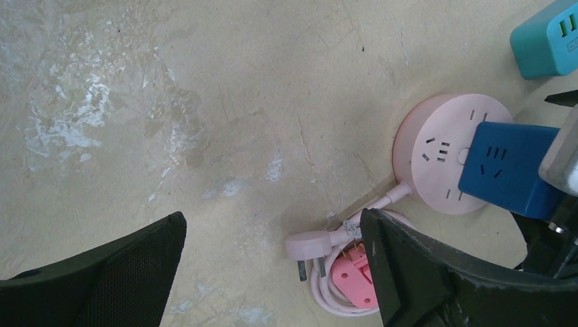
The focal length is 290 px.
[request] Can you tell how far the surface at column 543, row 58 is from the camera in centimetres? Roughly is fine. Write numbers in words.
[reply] Twenty-four centimetres
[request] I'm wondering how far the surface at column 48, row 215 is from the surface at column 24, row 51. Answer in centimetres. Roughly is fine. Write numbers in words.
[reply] Eleven centimetres
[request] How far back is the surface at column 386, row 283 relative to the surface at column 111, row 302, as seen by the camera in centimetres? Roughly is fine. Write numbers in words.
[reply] Three centimetres
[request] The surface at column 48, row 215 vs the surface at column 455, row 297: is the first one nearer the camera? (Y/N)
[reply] N
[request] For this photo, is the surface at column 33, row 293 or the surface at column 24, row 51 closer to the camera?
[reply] The surface at column 33, row 293
